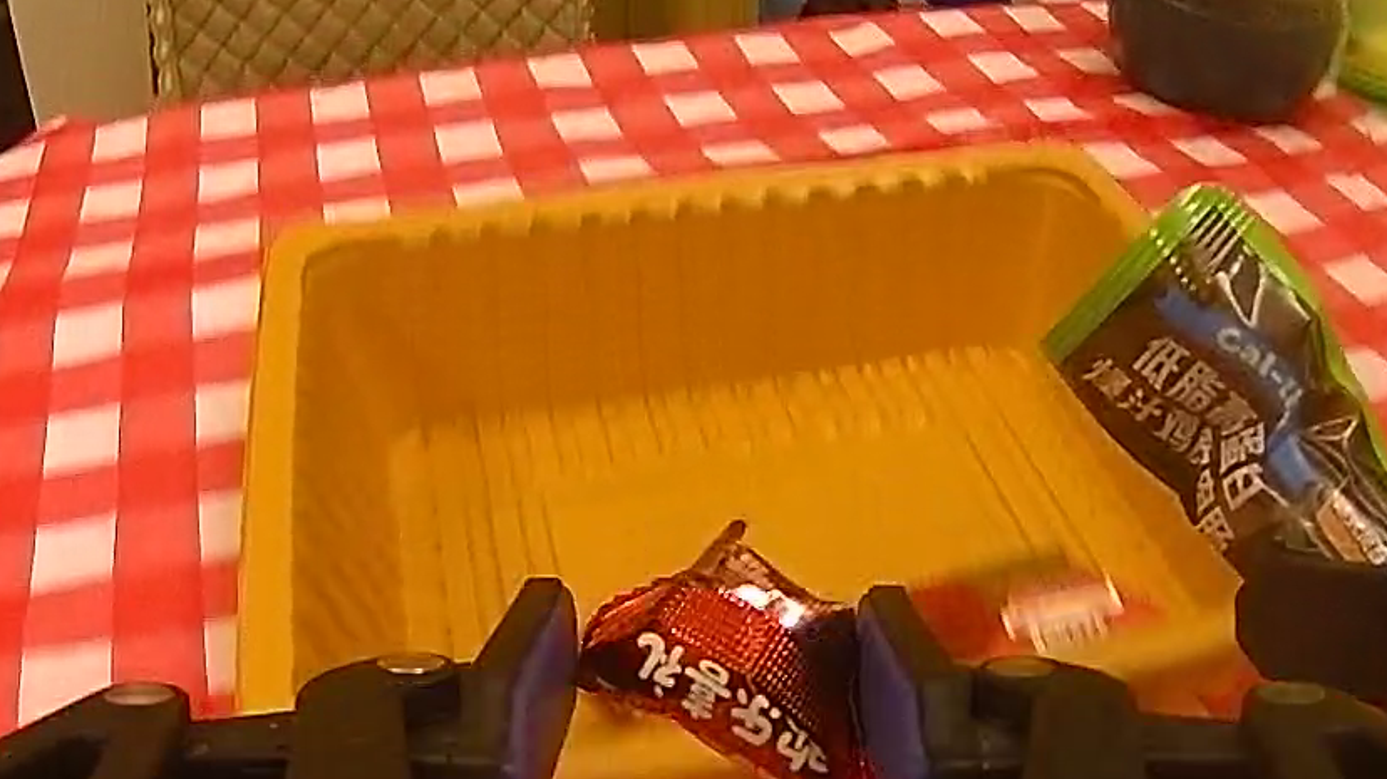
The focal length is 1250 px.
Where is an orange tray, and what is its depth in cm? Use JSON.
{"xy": [486, 401], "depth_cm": 39.6}
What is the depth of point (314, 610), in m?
0.26
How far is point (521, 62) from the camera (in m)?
0.62
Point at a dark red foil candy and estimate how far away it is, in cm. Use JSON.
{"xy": [729, 650], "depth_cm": 14.4}
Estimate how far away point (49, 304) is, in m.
0.44
